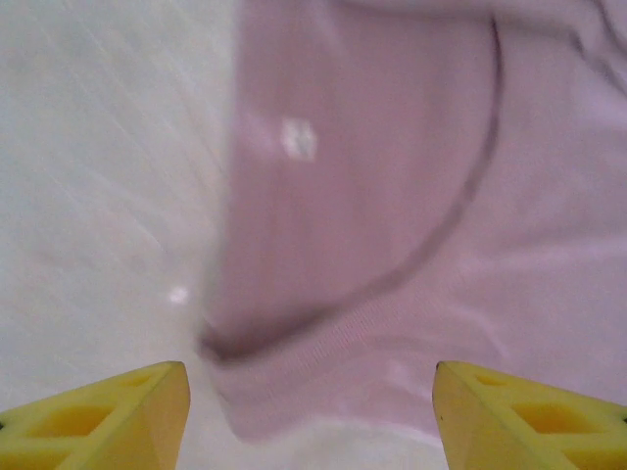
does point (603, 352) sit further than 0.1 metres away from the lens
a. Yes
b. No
a.
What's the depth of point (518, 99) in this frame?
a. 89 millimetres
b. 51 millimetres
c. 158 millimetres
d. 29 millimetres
c.
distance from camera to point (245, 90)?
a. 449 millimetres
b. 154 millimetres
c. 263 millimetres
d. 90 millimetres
b.
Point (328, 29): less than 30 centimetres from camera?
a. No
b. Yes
b.
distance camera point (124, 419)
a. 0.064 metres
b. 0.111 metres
a.
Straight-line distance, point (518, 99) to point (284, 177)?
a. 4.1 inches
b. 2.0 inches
a.
